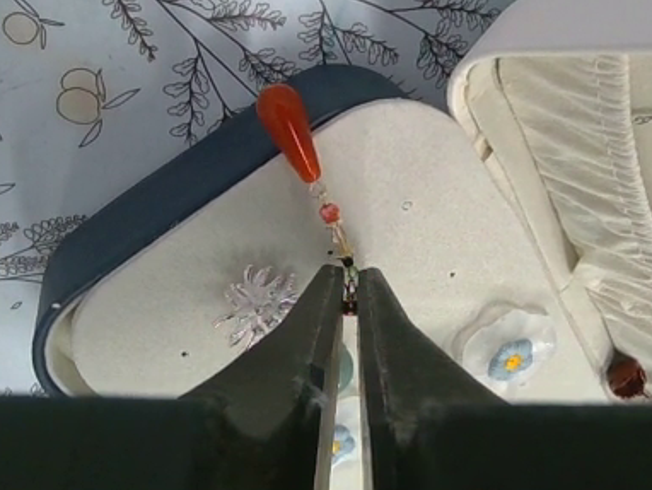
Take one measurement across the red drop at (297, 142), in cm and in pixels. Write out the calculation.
True span: about 2.2 cm
Endpoints: (269, 86), (316, 180)
Apparent span = sqrt((316 - 269)^2 + (180 - 86)^2) = 105 px
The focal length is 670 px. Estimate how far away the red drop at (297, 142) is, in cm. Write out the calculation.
Depth = focal length * true span / apparent span = 670 * 2.2 / 105 = 14.0 cm
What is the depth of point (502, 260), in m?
0.17
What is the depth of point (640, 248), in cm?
15.1
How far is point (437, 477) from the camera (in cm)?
3.5
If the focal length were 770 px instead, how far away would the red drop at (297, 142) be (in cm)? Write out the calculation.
Depth = focal length * true span / apparent span = 770 * 2.2 / 105 = 16.1 cm
